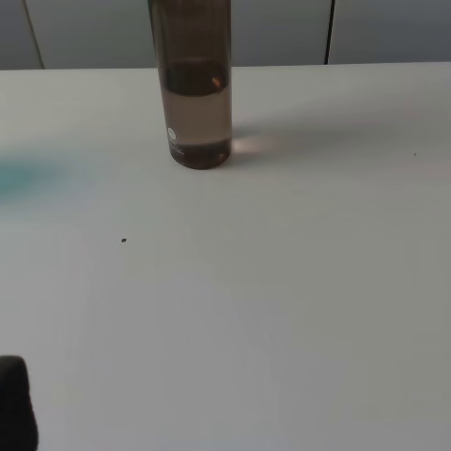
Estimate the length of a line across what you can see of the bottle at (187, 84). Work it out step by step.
Actual size ≈ 6.2 cm
Endpoints: (160, 84), (230, 84)
Apparent size = 230 − 160 = 70 px
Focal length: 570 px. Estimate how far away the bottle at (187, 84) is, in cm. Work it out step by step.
Distance from the camera = focal length × actual size / apparent size = 570 × 6.2 / 70 = 50.5 cm
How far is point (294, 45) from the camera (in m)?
0.847
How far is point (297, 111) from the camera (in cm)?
62.3
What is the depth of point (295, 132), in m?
0.598
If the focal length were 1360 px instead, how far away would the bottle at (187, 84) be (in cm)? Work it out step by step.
Distance from the camera = focal length × actual size / apparent size = 1360 × 6.2 / 70 = 120.5 cm
